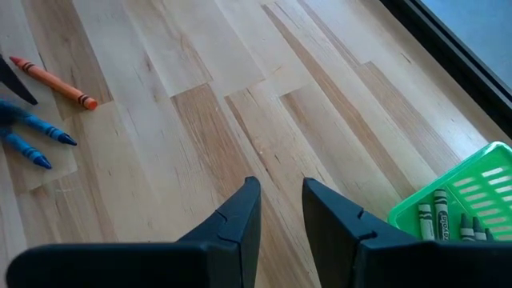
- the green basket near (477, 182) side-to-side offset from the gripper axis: right: 16.1 centimeters
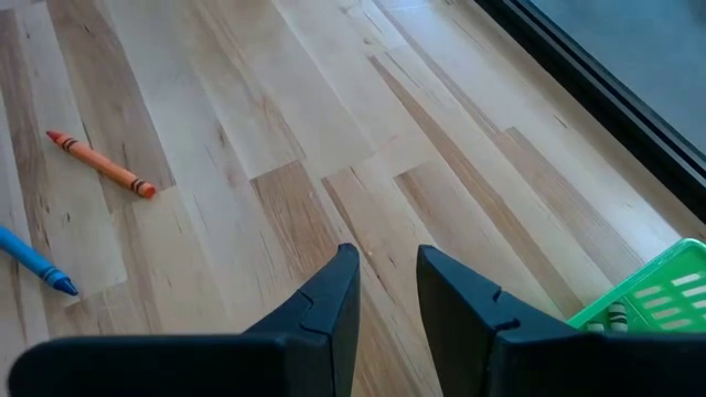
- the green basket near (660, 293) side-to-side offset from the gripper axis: right: 16.7 centimeters
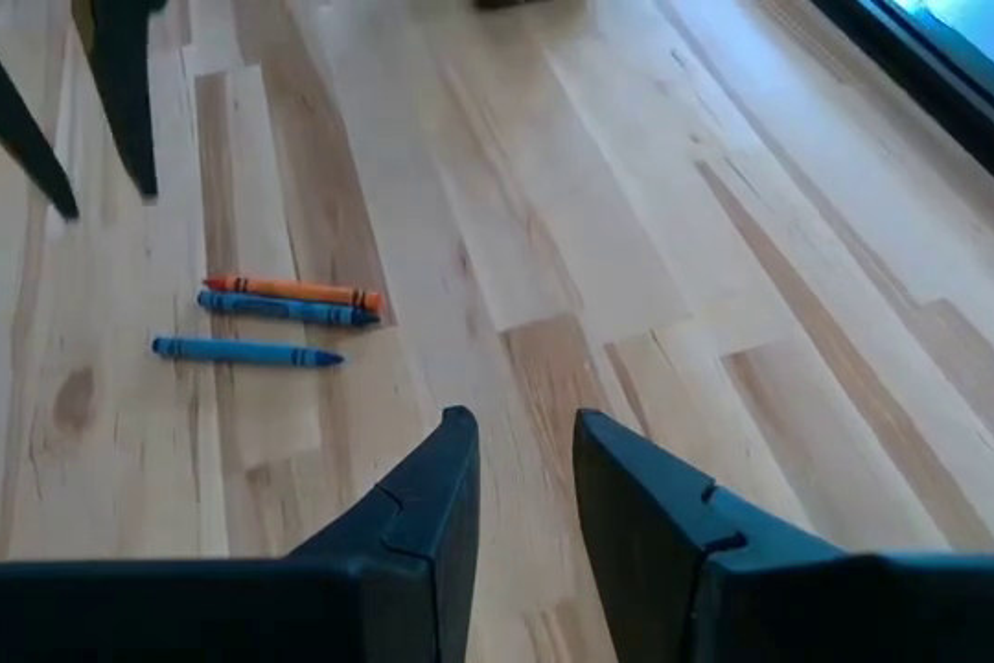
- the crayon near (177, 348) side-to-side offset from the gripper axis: left: 15.2 centimeters
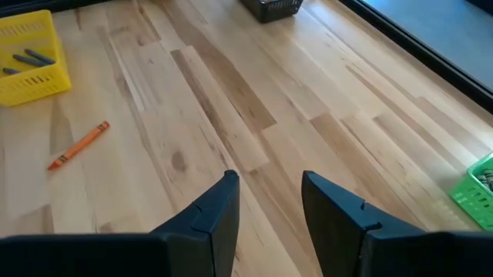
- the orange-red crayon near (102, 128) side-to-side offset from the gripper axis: left: 22.6 centimeters
